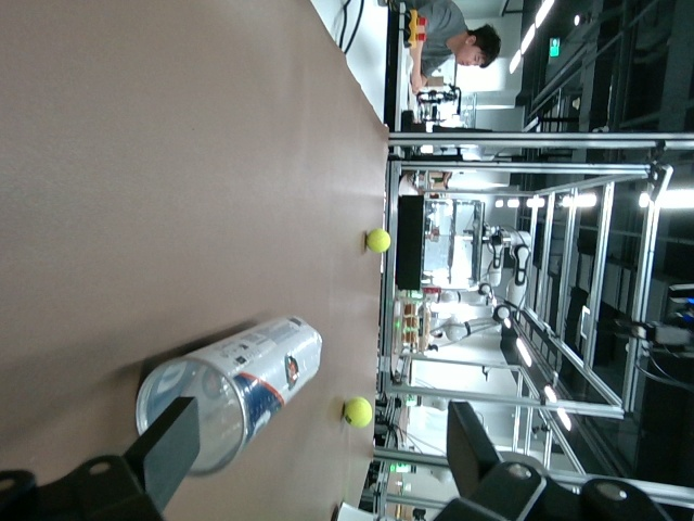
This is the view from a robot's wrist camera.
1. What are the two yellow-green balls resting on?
They are resting on the brownish tabletop, near its far edge.
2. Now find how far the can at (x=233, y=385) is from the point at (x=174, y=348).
73 mm
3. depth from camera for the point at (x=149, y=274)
275 mm
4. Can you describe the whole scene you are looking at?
The view is turned sideways and shows a plain brownish tabletop with a clear, labelled cylindrical container and two yellow-green balls on it, with black gripper parts at the edge of the view. Behind the table is a workspace with metal frames, white robot arms and bright ceiling lights. A dark-haired person in a grey top is also in the background.
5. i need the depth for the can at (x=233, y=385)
263 mm
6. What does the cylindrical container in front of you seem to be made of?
It seems to be made of clear plastic, with a printed label around part of it.
